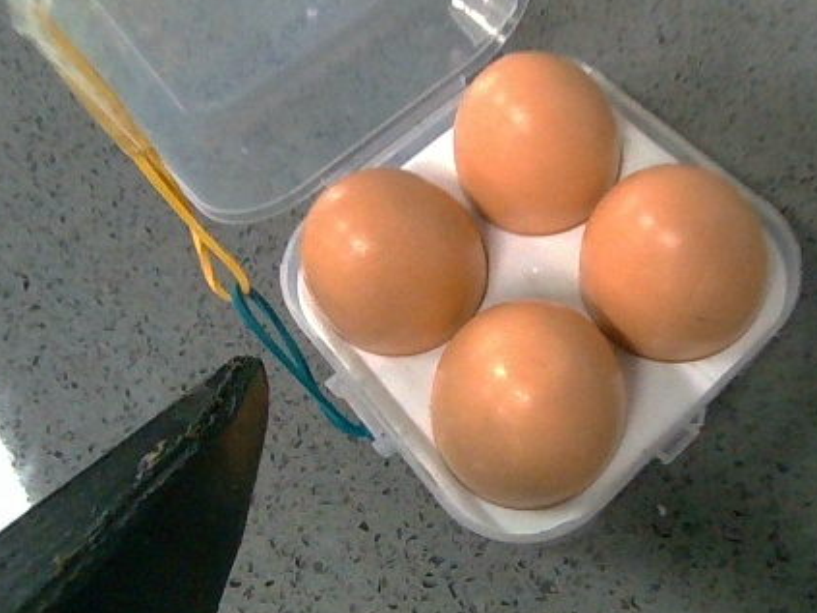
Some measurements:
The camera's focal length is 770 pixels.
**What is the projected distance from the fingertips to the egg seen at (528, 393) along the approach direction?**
3.4 cm

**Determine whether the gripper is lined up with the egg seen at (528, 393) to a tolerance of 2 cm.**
no

